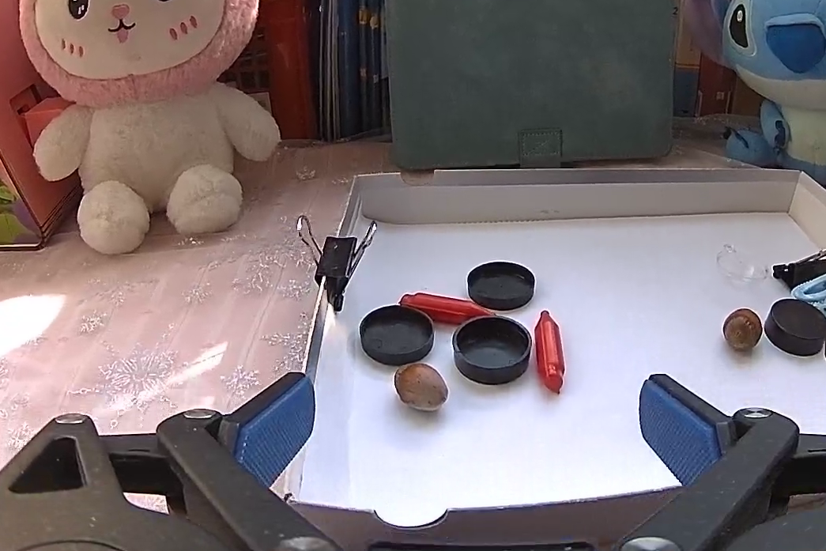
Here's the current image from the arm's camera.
width across the brown nut ... 0.020 m
nearest to cam (the brown nut|the tray) ... the brown nut
